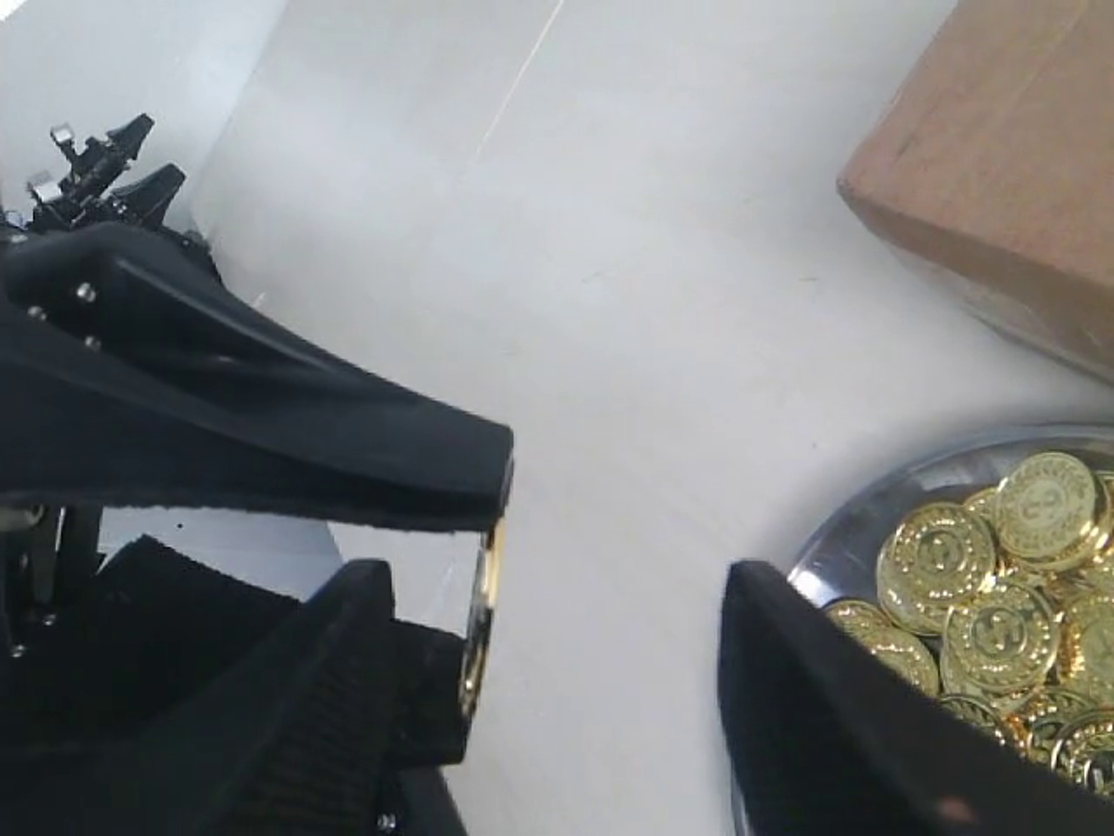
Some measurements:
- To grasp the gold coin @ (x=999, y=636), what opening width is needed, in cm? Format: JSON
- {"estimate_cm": 3.2}
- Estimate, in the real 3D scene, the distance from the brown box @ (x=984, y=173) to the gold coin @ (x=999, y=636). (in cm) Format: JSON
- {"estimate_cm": 13.8}
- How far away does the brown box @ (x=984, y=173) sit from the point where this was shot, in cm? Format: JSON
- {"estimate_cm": 21.7}
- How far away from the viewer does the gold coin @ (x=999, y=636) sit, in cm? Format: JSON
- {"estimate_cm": 26.1}
